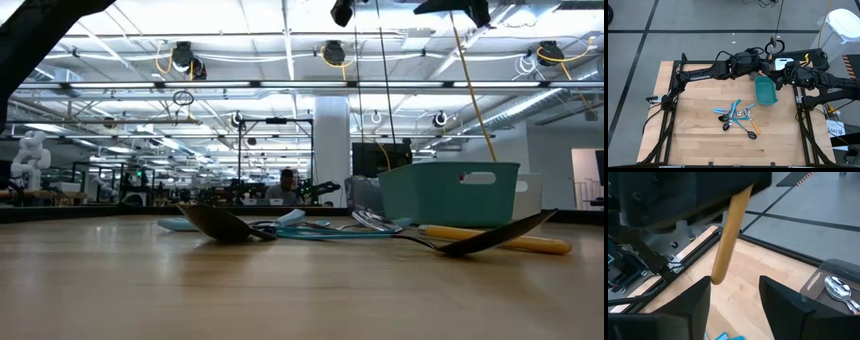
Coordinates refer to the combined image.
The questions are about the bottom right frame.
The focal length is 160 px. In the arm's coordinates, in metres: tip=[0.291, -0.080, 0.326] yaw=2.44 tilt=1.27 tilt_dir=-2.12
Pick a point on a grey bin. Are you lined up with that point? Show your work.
Grey bin: at (827, 271)
Where the gripper would land, going straight down: (734, 281)
Gap right in the picture: about 0.144 m
Gap up in the picture: about 0.203 m
Picture right, in the arm's axes = (cos(yaw), sin(yaw)) = (cos(2.44), sin(2.44)) = (-0.764, 0.645)
Picture up, in the arm's axes = (-sin(yaw), cos(yaw)) = (-0.645, -0.764)
Move = gap right * picture right + gap up * picture up = 0.144 * (-0.764, 0.645) + 0.203 * (-0.645, -0.764) = (-0.241, -0.062) m
Goal = tip + move = (0.291, -0.080) + (-0.241, -0.062) = (0.050, -0.142) m
Distance to move = sqrt((-0.241)^2 + (-0.062)^2) = 0.249 m
Lined up (within 0.02 m)? 0.249 >= 0.02, so no
